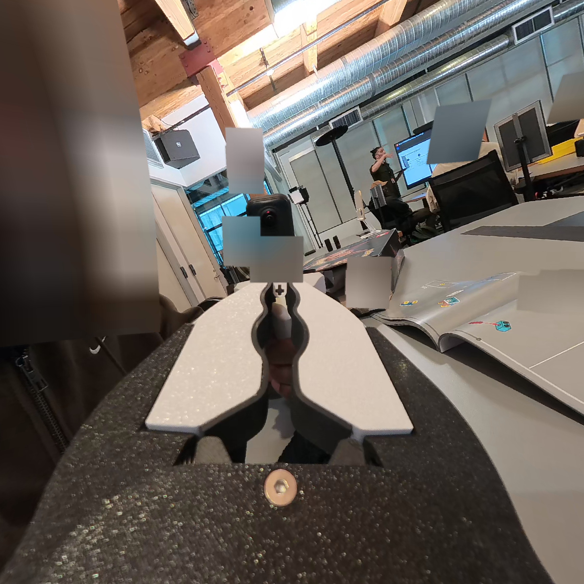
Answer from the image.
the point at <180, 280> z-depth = 3.29 m
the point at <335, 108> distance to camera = 4.84 m
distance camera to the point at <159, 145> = 3.94 m
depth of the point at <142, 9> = 2.50 m
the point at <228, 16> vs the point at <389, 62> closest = the point at <228, 16>
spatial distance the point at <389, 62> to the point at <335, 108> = 0.97 m
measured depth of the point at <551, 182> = 3.12 m
